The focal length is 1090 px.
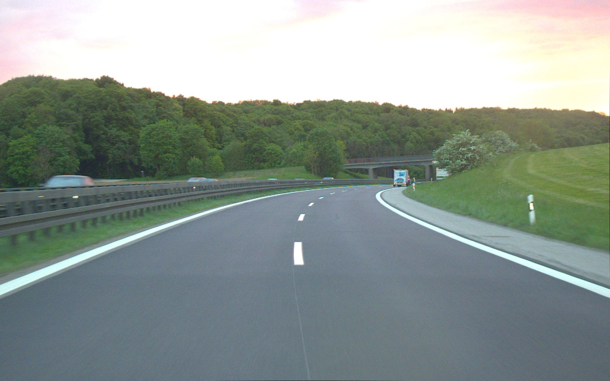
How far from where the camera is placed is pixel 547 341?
10153 mm

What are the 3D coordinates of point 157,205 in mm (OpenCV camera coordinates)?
(-4576, 604, 34220)

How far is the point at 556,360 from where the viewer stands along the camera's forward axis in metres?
9.06

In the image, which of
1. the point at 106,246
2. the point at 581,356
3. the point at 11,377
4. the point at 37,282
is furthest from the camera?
the point at 106,246

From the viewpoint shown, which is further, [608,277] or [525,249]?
[525,249]

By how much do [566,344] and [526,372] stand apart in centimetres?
156

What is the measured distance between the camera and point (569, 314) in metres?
12.1

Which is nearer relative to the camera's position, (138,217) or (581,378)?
(581,378)

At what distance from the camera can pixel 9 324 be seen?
35.4 feet

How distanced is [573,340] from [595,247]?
13907 mm

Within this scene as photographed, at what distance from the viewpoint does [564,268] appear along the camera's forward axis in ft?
59.5

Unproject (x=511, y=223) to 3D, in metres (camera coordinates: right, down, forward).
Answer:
(6.33, 1.11, 33.13)

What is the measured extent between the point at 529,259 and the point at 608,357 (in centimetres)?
1055

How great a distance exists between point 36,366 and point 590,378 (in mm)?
4307

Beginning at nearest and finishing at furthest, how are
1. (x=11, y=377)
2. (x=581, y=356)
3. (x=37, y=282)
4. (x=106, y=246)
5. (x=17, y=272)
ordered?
1. (x=11, y=377)
2. (x=581, y=356)
3. (x=37, y=282)
4. (x=17, y=272)
5. (x=106, y=246)

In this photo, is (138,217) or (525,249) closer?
(525,249)

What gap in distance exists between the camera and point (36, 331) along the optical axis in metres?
10.4

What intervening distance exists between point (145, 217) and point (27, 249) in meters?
15.2

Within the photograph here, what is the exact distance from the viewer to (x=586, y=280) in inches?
626

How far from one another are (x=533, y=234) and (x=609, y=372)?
20.0 metres

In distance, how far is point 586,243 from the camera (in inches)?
961

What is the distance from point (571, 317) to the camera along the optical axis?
11.8m

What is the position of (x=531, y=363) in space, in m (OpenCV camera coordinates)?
(1.89, 1.45, 9.00)
